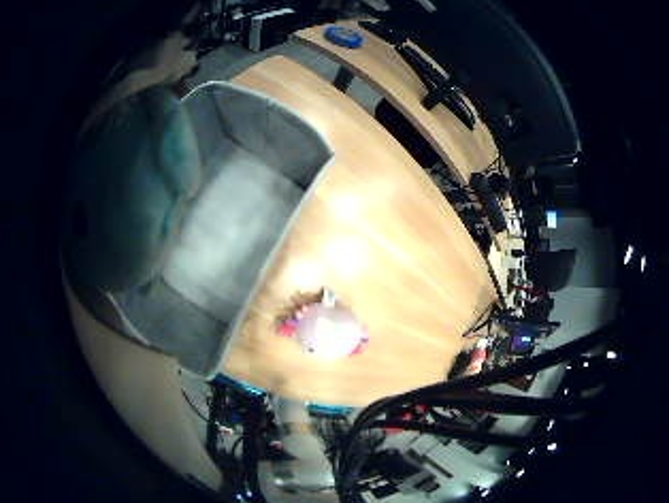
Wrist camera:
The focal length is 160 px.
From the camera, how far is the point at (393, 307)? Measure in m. 0.404 meters
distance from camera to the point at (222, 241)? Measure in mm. 267 millimeters
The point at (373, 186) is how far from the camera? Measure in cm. 35.5 centimeters
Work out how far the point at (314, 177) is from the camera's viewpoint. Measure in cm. 23.1 centimeters
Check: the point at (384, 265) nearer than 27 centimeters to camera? no
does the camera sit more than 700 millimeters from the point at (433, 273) no
